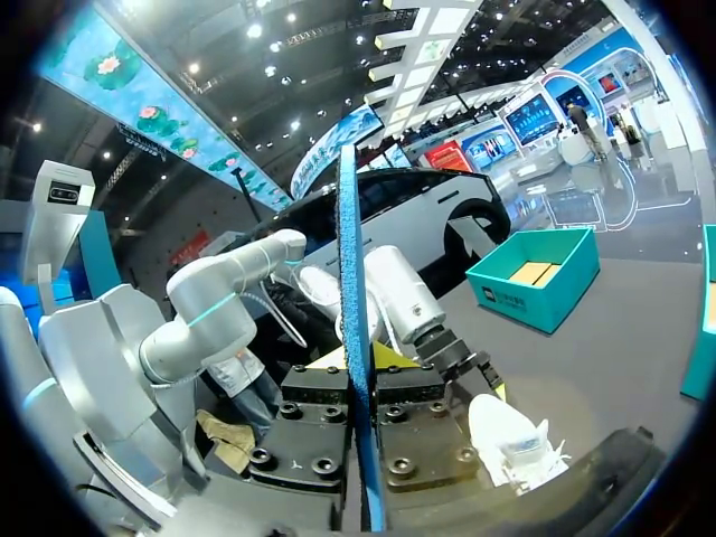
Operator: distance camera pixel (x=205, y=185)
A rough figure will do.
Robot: approximately 19 feet
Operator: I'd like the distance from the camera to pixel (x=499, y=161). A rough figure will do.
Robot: approximately 20 feet
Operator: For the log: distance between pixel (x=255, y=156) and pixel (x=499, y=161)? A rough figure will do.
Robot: approximately 25 feet
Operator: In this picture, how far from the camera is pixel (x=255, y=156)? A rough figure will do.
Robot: approximately 21 feet
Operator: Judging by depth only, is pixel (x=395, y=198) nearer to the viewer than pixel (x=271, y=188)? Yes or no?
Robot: yes
